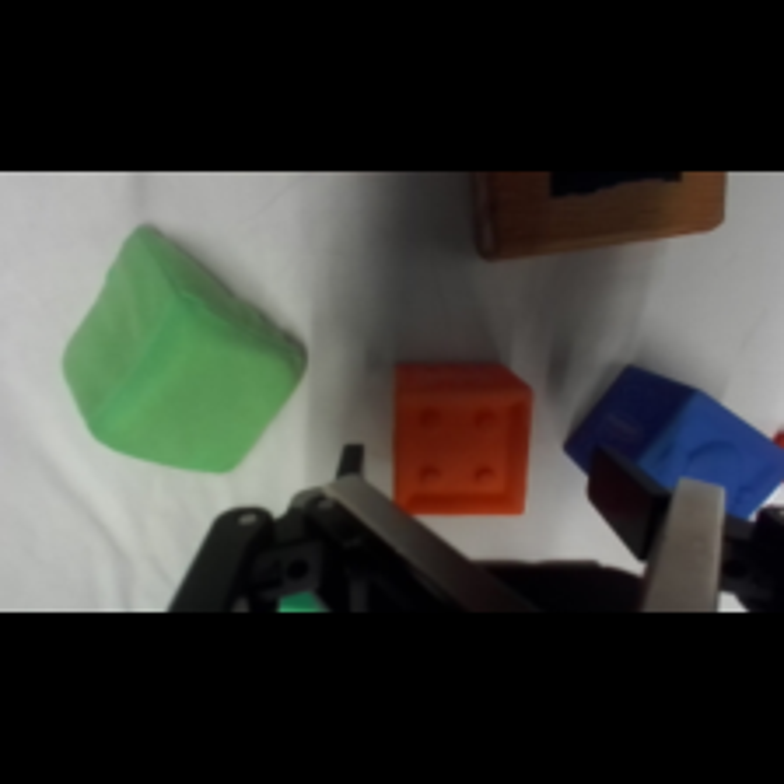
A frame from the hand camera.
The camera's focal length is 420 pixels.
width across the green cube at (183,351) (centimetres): 9.3
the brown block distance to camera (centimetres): 16.3
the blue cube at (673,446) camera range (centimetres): 17.3
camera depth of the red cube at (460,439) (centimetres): 17.4
